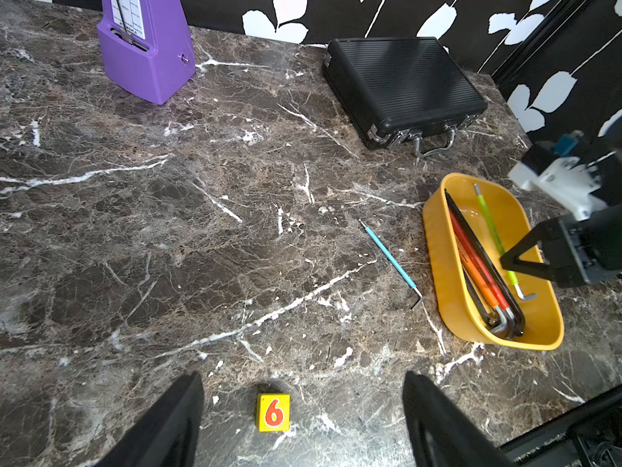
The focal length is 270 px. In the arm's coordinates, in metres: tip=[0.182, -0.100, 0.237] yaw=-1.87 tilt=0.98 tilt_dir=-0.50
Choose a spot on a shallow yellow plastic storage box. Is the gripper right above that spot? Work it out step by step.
Shallow yellow plastic storage box: at (544, 325)
Spot straight below the gripper: (248, 385)
Error right in the picture: about 0.399 m
Error up in the picture: about 0.069 m
Picture right, in the arm's axes = (cos(yaw), sin(yaw)) = (cos(-1.87), sin(-1.87)) = (-0.295, -0.956)
Picture up, in the arm's axes = (-sin(yaw), cos(yaw)) = (0.956, -0.295)
Move = error right * picture right + error up * picture up = 0.399 * (-0.295, -0.956) + 0.069 * (0.956, -0.295) = (-0.052, -0.402) m
New position = tip + move = (0.182, -0.100) + (-0.052, -0.402) = (0.130, -0.502) m
Length of the move = sqrt((-0.052)^2 + (-0.402)^2) = 0.405 m
Lined up (within 0.02 m)? 0.405 >= 0.02, so no
